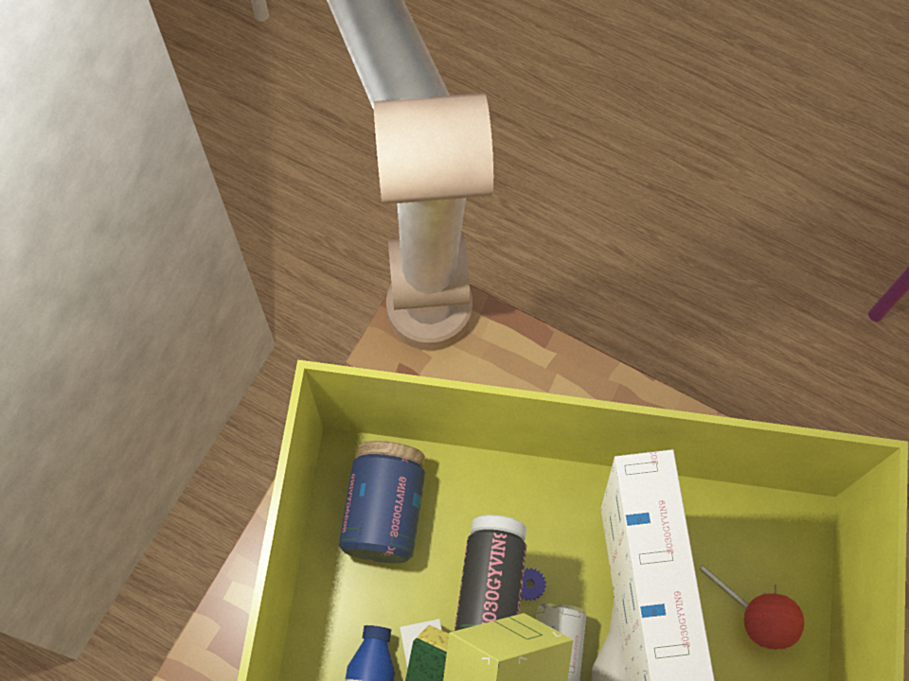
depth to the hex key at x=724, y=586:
1.41 m.
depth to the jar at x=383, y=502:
1.36 m.
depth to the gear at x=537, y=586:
1.40 m.
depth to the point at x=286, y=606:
1.36 m.
